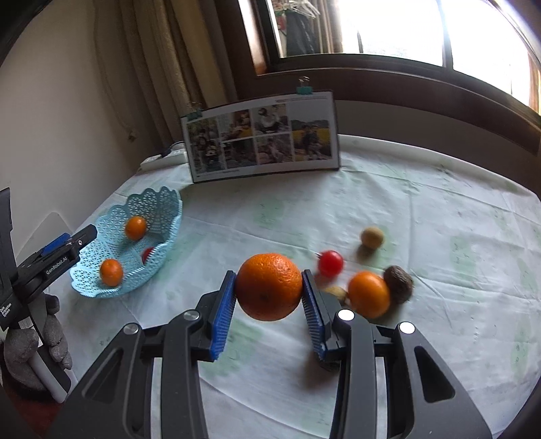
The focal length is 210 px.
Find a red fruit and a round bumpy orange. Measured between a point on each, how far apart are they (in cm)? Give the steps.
Red fruit: pixel (331, 261), depth ≈ 19.4 cm
Round bumpy orange: pixel (269, 281), depth ≈ 10.1 cm
Gap in the image plane ≈ 6.2 cm
Depth gap = 19.4 − 10.1 = 9.3 cm
Total distance = √(gap in the image plane² + depth gap²) = √(6.2² + 9.3²) = 11.2 cm
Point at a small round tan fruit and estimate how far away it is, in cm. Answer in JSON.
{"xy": [372, 236], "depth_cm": 20.7}
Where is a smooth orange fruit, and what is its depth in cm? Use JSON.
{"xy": [111, 273], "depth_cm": 22.0}
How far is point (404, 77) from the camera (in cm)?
41.5
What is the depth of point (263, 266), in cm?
10.5
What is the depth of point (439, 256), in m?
0.182
